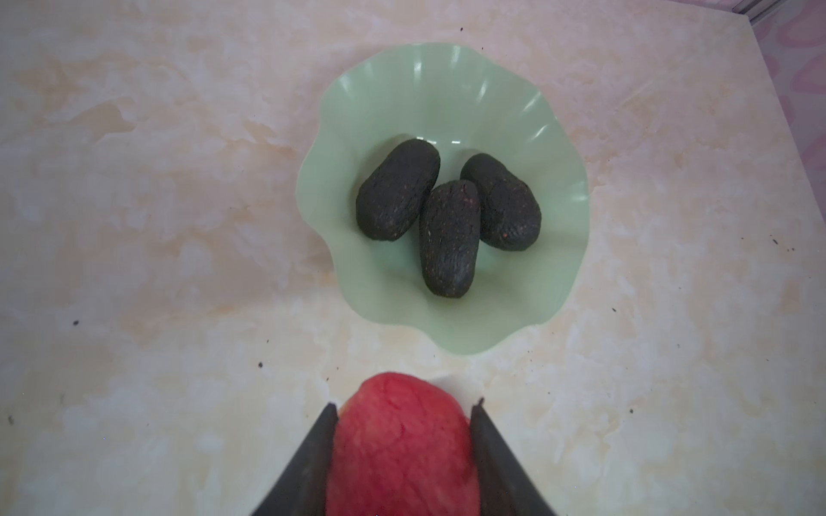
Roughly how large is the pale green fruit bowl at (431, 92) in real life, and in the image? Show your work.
Physical span: about 21.4 cm
Edges: (373, 56), (516, 330)
Span in pixels = sqrt((516 - 373)^2 + (330 - 56)^2) = 309 px
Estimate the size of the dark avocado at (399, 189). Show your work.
Physical span: about 9.2 cm
Edges: (363, 232), (435, 148)
Span in pixels = sqrt((435 - 363)^2 + (232 - 148)^2) = 111 px
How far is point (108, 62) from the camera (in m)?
0.239
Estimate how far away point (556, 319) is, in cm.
28.1
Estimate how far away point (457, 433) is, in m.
0.087
